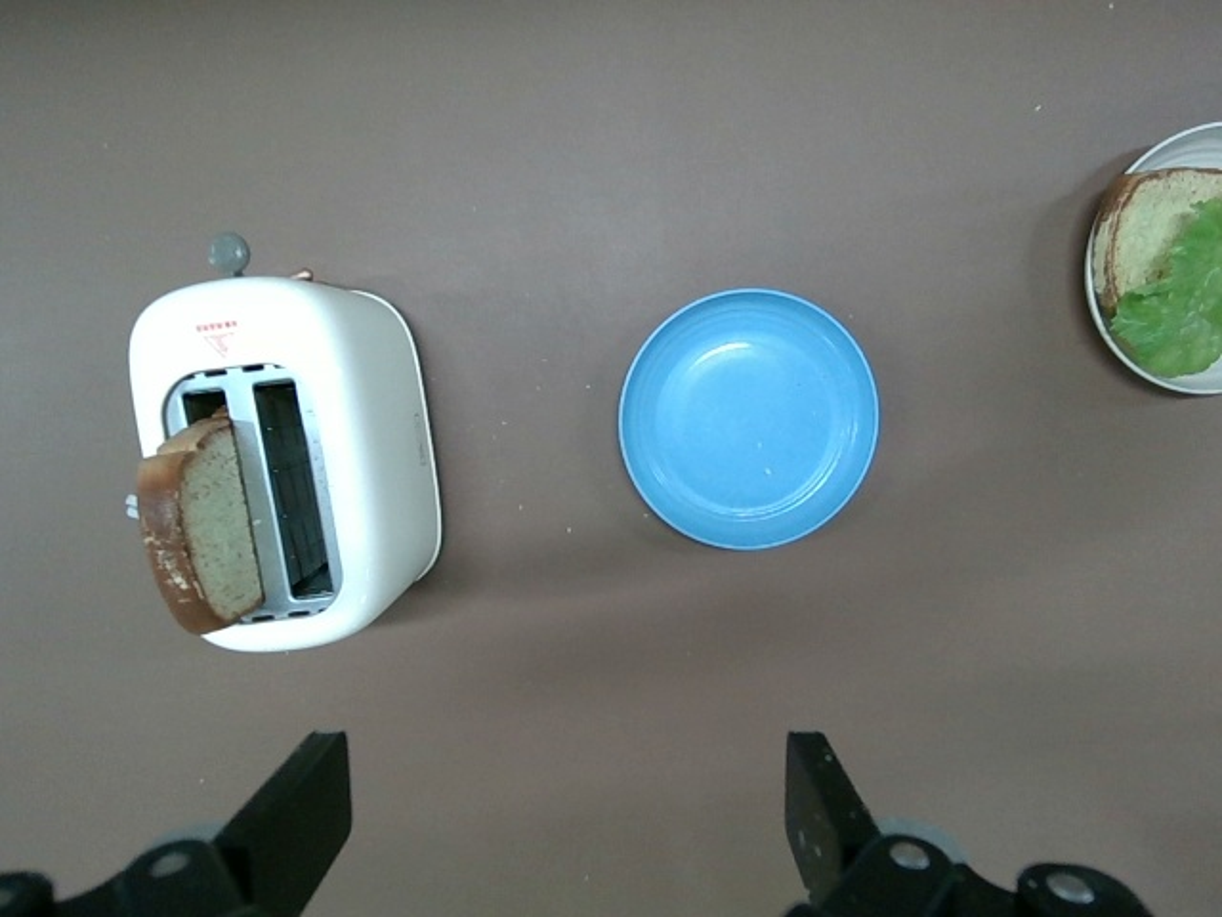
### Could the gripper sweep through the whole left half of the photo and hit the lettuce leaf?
no

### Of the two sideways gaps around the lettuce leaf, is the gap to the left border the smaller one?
no

